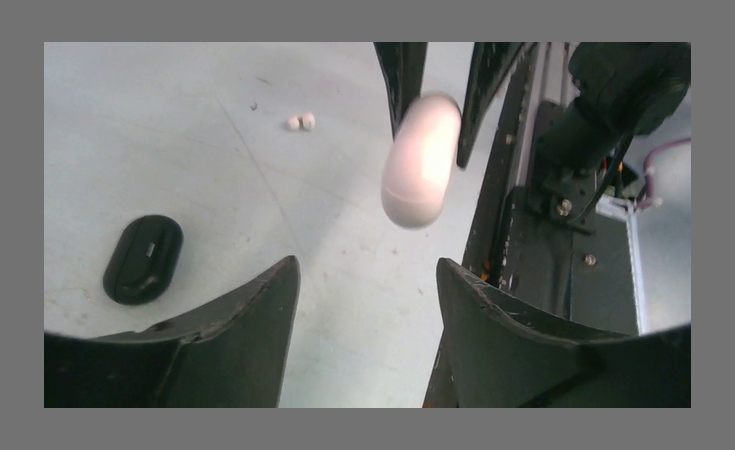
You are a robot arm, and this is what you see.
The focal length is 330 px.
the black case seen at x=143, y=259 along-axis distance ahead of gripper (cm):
3.9
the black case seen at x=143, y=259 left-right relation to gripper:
left
